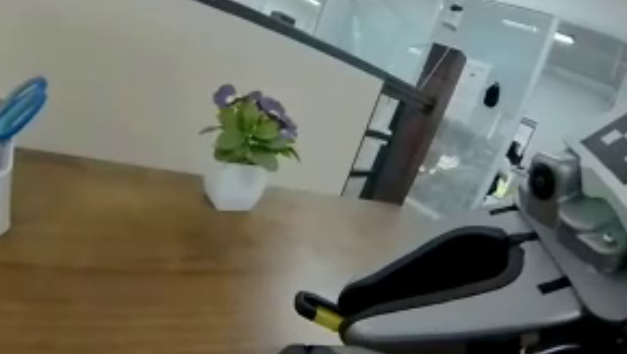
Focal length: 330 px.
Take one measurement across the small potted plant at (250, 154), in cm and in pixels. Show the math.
Actual size ~ 13.9 cm
Edge pixels: (248, 93), (252, 206)
Apparent size = sqrt((252 - 248)**2 + (206 - 93)**2) = 113 px
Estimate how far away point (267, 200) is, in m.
0.471
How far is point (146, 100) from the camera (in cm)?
54.4
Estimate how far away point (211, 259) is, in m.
0.304
